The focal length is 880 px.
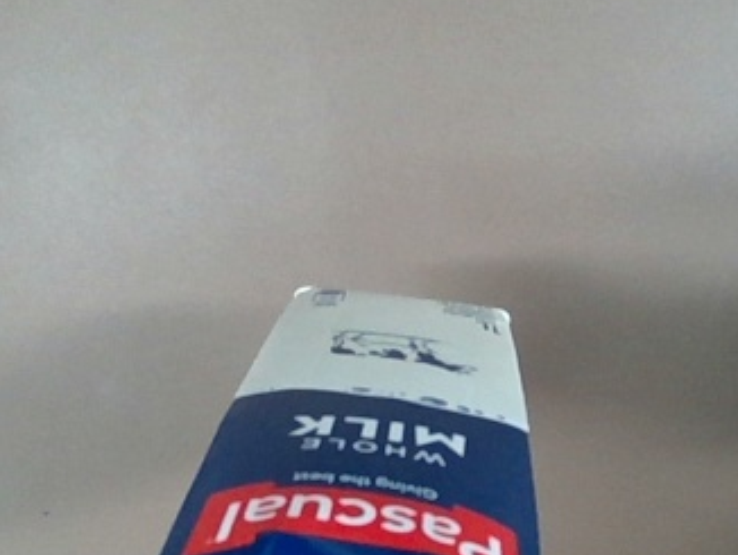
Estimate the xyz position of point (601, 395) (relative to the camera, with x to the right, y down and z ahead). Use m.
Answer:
(0.130, 0.066, 0.482)

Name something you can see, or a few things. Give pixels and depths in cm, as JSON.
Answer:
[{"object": "milk", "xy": [374, 501], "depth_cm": 14.9}]

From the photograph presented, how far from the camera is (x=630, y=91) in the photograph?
464 millimetres

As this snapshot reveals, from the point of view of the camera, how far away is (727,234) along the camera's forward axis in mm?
470

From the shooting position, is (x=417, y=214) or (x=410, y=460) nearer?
(x=410, y=460)

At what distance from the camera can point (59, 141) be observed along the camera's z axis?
474 mm

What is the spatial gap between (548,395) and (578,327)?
41 millimetres

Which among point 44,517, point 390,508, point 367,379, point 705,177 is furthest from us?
point 44,517

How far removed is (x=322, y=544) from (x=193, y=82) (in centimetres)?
37.0

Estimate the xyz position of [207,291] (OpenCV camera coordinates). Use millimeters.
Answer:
(-87, 8, 481)

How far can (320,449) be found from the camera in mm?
166

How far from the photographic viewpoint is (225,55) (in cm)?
46.7

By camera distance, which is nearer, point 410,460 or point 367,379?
point 410,460

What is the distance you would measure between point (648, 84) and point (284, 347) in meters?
0.321

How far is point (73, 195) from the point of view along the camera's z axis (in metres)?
0.477

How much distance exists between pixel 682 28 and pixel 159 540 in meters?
0.399

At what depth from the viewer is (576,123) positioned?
0.467 m

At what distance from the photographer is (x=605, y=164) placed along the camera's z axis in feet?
1.536
